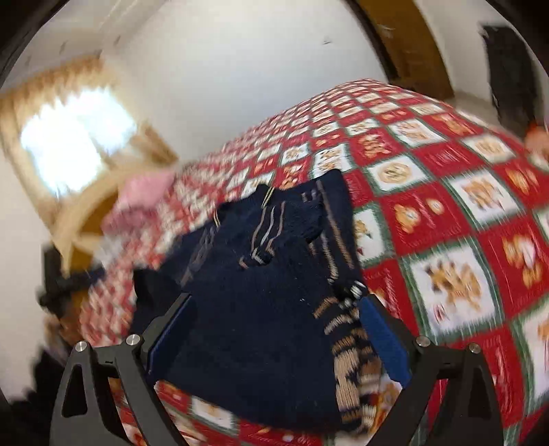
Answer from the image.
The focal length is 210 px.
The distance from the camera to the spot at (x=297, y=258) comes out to two hundred forty-six millimetres.
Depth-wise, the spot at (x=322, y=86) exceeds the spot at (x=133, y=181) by three hundred ninety-two millimetres.
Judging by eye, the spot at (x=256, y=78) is one thousand seven hundred seven millimetres from the camera.
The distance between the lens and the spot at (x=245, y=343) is two hundred five millimetres.
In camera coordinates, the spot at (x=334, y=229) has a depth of two hundred thirty-four millimetres.
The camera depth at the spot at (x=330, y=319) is one hundred sixty-seven millimetres.
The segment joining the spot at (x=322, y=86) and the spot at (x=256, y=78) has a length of six hundred eighty-two millimetres.
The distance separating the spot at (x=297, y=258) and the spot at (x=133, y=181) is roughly one thousand six hundred sixty-four millimetres.
